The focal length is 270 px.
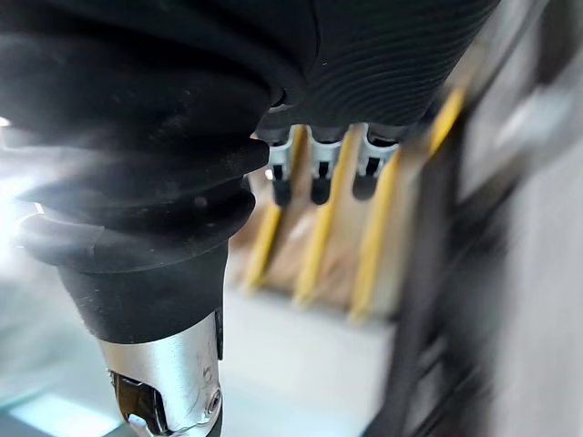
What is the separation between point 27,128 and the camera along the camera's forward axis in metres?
0.049

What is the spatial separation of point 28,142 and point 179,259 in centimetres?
3.6

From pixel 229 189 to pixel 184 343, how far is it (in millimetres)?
47

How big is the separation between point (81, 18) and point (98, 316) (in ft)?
0.215

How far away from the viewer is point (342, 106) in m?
0.079

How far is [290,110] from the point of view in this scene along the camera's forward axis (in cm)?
8.2

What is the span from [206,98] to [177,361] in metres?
0.072

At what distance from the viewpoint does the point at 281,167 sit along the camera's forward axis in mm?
153

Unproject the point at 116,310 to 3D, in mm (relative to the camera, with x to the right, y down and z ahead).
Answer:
(-43, 21, 71)

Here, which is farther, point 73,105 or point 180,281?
point 180,281

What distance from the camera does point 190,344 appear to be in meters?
0.083

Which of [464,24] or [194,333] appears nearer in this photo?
[464,24]

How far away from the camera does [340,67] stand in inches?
2.58

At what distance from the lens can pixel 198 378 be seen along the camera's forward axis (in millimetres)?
88

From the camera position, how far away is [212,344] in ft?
0.301

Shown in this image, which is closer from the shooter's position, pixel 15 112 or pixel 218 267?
pixel 15 112

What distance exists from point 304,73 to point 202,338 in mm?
79

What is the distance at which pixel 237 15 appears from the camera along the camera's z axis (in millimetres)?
45

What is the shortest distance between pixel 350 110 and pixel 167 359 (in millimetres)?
90

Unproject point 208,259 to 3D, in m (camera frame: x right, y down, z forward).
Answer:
(-0.021, 0.008, 0.077)

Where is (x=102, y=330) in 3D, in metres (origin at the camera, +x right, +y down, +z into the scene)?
(-0.049, 0.027, 0.074)
